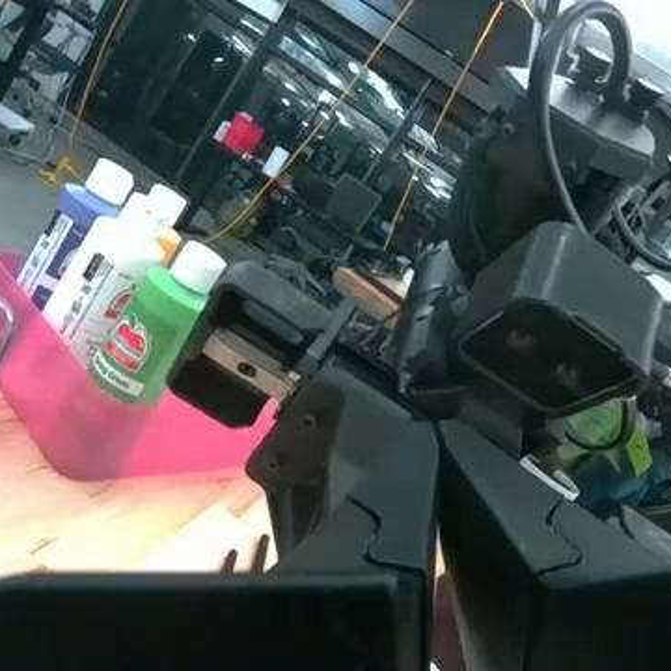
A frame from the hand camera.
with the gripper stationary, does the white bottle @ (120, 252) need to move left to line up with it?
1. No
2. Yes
1

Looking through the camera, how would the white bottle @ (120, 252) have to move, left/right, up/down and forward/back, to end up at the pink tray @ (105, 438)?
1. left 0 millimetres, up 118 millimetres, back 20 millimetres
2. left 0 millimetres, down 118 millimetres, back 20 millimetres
2

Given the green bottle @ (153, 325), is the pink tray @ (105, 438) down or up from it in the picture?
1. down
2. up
1

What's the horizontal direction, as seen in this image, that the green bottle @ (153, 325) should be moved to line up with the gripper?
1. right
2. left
1

